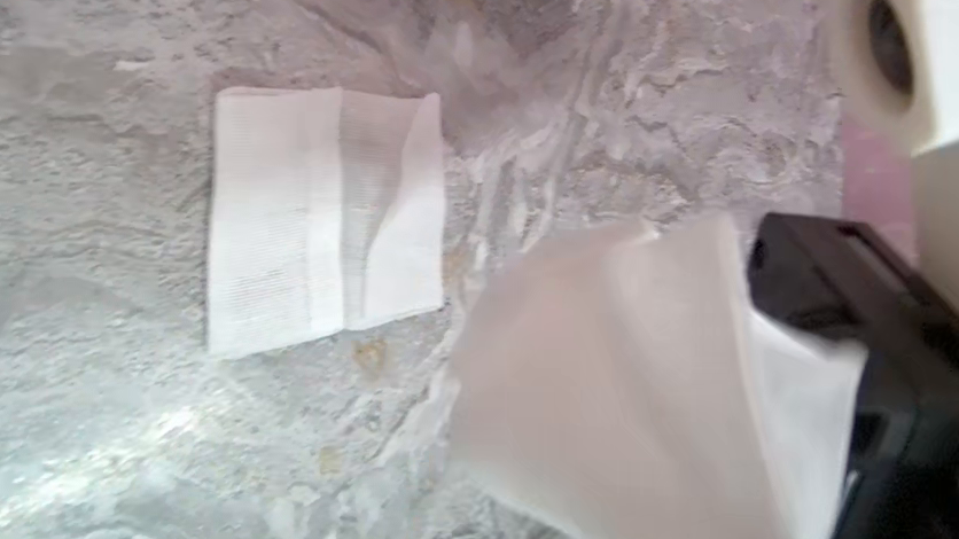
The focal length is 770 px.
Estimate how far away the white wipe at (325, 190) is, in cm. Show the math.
Actual size ≈ 7.2 cm
Edge pixels: (325, 90), (325, 335)
Size in the image = 335 - 90 = 245 px
Distance = focal length · actual size / size in the image = 770 · 7.2 / 245 = 22.6 cm
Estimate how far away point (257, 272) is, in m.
0.228
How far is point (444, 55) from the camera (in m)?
0.280
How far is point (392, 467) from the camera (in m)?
0.280
